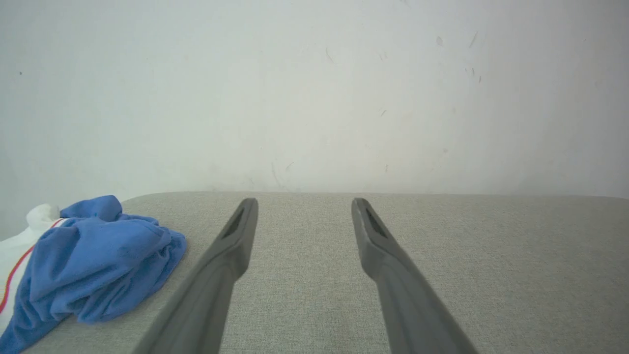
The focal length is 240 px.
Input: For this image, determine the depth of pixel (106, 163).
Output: 567 mm
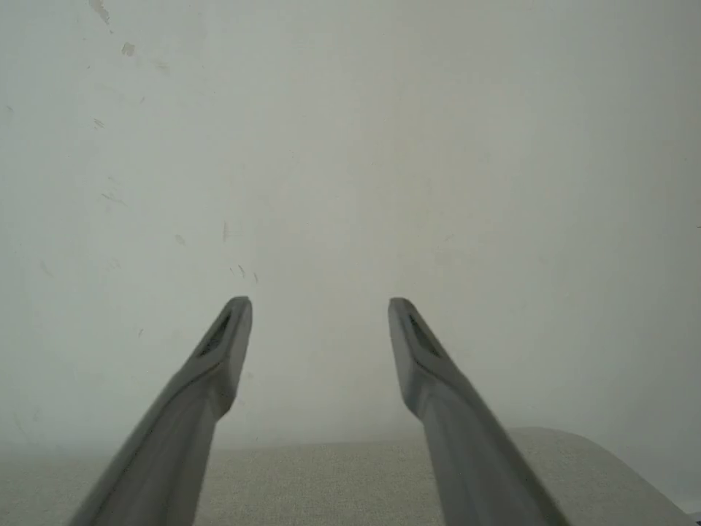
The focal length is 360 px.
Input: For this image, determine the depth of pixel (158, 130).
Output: 441 mm
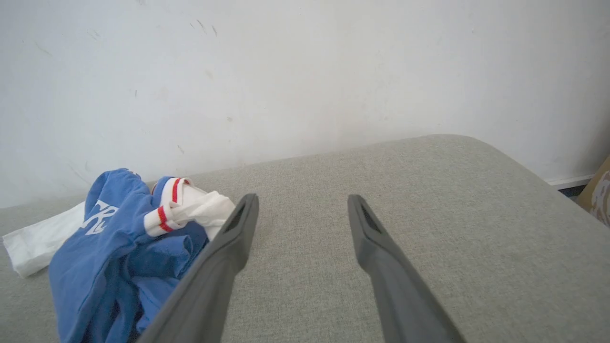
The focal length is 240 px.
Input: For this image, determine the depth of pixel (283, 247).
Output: 233 mm
